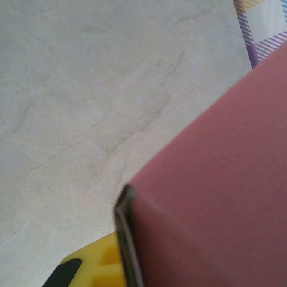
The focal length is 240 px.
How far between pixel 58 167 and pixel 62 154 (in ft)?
0.052

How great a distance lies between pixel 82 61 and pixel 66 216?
195 mm

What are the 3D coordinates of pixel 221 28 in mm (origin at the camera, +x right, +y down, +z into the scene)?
(176, -258, 512)

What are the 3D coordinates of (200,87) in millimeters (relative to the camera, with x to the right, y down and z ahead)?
(111, -109, 450)

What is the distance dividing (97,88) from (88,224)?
177 mm

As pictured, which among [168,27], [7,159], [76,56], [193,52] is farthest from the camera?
[193,52]

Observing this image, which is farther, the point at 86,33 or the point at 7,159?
the point at 86,33

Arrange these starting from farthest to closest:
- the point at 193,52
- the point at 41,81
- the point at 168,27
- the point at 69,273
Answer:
the point at 193,52 → the point at 168,27 → the point at 41,81 → the point at 69,273

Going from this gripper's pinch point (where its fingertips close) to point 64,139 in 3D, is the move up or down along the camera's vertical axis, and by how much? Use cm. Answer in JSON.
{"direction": "up", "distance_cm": 4.0}

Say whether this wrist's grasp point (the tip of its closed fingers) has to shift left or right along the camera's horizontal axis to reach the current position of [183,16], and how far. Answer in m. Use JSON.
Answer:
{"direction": "right", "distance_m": 0.068}

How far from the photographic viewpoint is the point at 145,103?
1.203 ft

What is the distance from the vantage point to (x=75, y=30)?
30.7 cm

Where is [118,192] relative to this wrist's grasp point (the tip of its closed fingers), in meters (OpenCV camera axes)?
(-0.042, 0.032, 0.234)

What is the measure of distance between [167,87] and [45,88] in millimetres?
197

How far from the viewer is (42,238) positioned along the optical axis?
26.6 cm

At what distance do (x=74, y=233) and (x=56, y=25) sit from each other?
254 millimetres

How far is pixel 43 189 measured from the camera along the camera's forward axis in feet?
0.887

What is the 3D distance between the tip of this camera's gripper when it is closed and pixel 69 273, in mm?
42

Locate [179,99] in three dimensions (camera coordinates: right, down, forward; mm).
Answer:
(63, -78, 412)

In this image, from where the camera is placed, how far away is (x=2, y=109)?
0.253 meters

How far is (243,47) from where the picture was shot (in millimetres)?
561

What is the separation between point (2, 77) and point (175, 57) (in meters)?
0.275

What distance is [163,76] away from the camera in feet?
1.290

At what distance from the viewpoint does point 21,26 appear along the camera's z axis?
271 mm

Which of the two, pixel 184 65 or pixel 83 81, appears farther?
pixel 184 65

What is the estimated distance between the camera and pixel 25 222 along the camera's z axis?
257 mm

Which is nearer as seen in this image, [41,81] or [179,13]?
[41,81]
